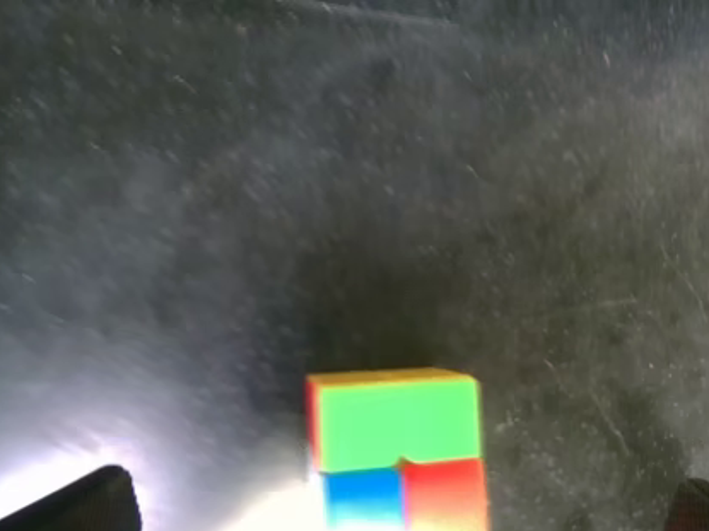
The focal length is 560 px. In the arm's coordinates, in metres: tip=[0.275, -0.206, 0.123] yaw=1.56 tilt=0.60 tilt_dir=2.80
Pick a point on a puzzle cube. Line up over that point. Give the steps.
Puzzle cube: at (395, 419)
Spot straight below the gripper: (354, 428)
Gap right in the image ≈ 0.012 m
Gap up in the image ≈ 0.003 m
Image right, in the arm's axes = (cos(yaw), sin(yaw)) = (cos(1.56), sin(1.56)) = (0.011, 1.000)
Image up, in the arm's axes = (-sin(yaw), cos(yaw)) = (-1.000, 0.011)
Move = gap right × image right + gap up × image up = 0.012 × (0.011, 1.000) + 0.003 × (-1.000, 0.011) = (-0.003, 0.012) m
New position = tip + move = (0.275, -0.206) + (-0.003, 0.012) = (0.272, -0.194) m
Distance to move = √((-0.003)² + 0.012²) = 0.012 m
Already lined up (within 0.02 m)? 0.012 < 0.02, so yes
